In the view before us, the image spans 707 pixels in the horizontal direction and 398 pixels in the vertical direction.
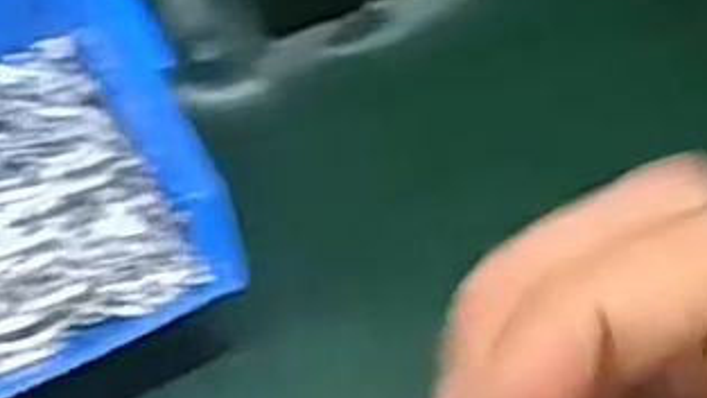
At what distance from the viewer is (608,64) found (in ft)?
2.24

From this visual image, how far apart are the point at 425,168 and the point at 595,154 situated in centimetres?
8.3

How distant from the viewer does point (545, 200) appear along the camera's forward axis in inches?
27.56

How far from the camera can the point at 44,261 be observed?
43.6 cm

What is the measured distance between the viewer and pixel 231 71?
1.637 feet

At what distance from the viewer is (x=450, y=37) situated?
2.326ft

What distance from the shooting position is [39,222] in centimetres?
44.2

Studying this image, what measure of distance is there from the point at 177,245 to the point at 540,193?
0.31m

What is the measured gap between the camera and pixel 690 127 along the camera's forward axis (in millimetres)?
669

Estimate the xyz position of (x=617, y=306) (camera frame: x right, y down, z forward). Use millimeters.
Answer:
(34, 14, 190)

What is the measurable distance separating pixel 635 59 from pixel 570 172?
62mm

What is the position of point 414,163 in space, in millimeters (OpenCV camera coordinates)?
(30, -17, 719)

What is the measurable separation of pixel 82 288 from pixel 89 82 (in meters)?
0.08

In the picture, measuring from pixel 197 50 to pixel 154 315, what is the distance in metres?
0.12

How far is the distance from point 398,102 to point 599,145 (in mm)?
101

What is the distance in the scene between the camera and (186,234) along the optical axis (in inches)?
16.92

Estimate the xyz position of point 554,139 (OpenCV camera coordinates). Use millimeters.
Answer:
(96, -29, 699)

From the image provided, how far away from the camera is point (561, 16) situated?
0.69m
